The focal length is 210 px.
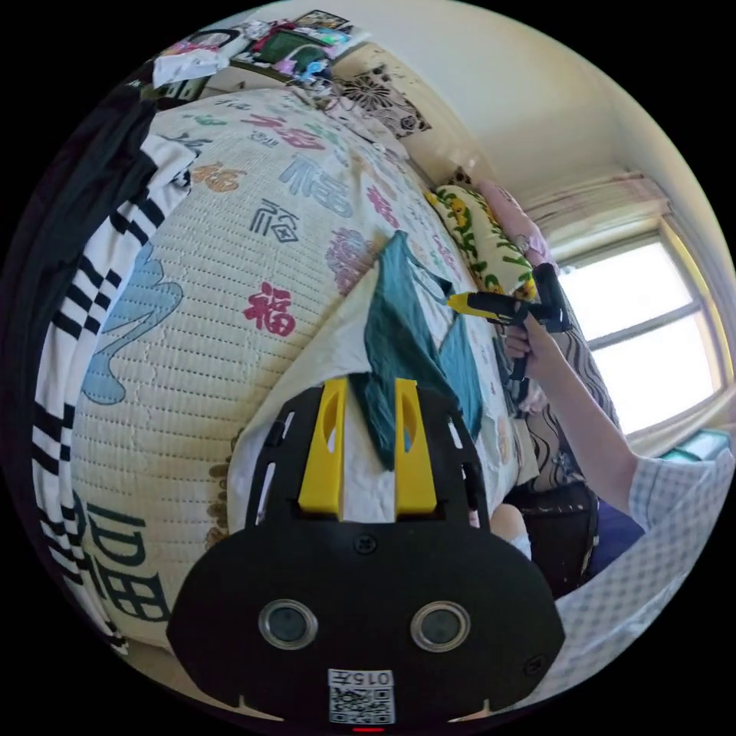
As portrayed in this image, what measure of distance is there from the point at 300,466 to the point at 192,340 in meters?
0.133

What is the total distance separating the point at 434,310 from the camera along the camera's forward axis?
44.1cm

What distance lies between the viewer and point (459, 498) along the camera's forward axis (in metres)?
0.061

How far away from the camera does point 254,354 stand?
15.9cm

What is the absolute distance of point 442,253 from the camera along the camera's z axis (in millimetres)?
701

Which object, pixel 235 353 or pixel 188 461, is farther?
pixel 235 353

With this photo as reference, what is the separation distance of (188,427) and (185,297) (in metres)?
0.100

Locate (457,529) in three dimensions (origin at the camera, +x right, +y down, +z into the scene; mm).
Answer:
(24, 42, 48)

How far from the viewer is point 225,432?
0.129 meters

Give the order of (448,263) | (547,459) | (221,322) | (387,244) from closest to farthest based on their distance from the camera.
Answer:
(221,322), (387,244), (448,263), (547,459)

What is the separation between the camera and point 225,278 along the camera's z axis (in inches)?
5.97

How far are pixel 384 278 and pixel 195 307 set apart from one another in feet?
0.833

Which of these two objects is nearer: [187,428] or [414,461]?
[414,461]

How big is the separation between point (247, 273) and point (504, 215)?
156.1cm

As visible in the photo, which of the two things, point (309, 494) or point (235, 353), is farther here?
point (235, 353)

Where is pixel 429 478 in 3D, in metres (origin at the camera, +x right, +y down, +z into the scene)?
(0.020, 0.036, 0.068)

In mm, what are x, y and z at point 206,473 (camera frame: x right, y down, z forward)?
(-112, 66, 111)

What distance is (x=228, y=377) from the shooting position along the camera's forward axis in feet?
0.461

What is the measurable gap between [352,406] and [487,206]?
1628 millimetres

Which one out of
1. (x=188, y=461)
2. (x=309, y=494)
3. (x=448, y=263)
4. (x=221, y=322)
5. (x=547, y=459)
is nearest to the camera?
(x=309, y=494)

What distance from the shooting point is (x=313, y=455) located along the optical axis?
0.076 metres

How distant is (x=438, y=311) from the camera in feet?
1.506
